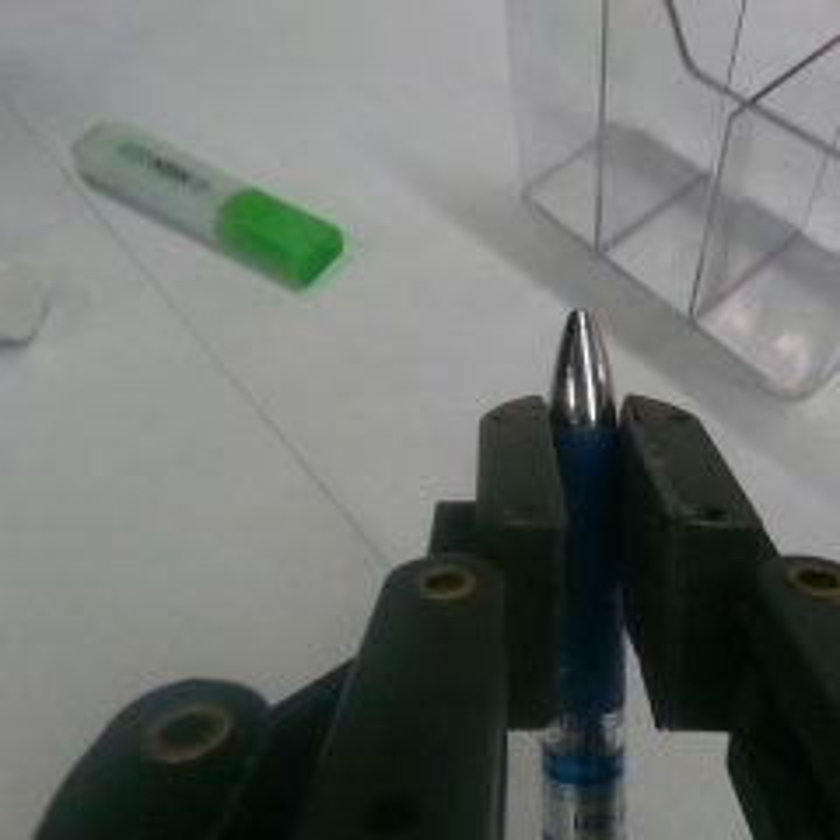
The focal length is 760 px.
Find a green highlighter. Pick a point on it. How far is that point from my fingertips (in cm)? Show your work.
Where the fingertips would meet: pixel (576, 463), depth ≈ 11.2 cm
Green highlighter: pixel (148, 173), depth ≈ 27.9 cm
Forward = object depth - fingertip depth = 27.9 - 11.2 = 16.7 cm
Right of the fingertips ≈ -14.4 cm
Down from the fingertips ≈ -9.7 cm
Distance = sqrt(forward^2 + right^2 + down^2) = sqrt(16.7^2 + (-14.4)^2 + (-9.7)^2) = 24.1 cm
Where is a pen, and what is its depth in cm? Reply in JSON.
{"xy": [586, 733], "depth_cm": 10.2}
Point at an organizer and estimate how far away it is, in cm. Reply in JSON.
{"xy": [757, 138], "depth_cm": 17.1}
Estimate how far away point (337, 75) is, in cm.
32.3
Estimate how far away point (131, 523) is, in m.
0.222
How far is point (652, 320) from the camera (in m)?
0.248
